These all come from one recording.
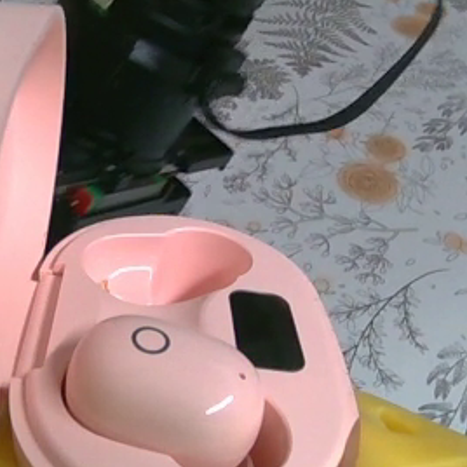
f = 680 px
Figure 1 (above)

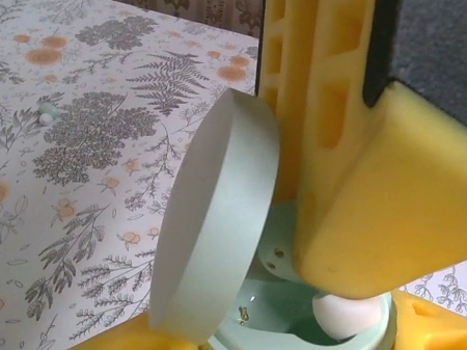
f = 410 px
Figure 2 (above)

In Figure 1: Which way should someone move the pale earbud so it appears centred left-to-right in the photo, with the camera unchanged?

right

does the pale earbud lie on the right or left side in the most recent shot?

right

